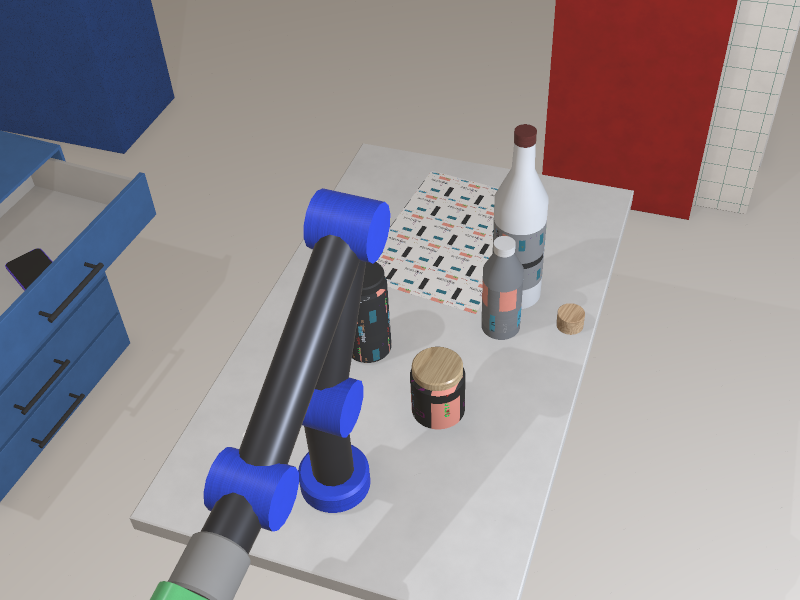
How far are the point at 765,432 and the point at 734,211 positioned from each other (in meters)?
0.765

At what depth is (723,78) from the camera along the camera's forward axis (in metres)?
2.417

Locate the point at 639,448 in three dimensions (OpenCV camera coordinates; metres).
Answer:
(0.532, 0.330, 2.134)

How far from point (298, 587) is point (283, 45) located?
2117mm

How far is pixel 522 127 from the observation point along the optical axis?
1.283 m

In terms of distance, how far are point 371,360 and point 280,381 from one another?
1.271 ft

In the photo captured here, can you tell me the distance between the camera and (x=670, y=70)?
2.375 metres

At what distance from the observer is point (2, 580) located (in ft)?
6.461

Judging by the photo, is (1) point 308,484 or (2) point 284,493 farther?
(1) point 308,484

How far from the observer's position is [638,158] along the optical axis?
2.581 metres

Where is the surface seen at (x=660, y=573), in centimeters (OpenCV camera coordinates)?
(52.0, 54.6, 191.9)

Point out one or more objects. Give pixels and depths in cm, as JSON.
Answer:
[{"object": "jar", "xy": [437, 388], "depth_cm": 124.6}]

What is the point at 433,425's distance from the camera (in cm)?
129.7

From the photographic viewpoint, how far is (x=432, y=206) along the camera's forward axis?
164.5cm

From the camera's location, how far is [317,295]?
1030 millimetres

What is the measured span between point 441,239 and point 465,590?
628 millimetres

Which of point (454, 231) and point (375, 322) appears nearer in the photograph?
point (375, 322)

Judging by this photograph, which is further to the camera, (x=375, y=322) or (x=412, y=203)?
(x=412, y=203)
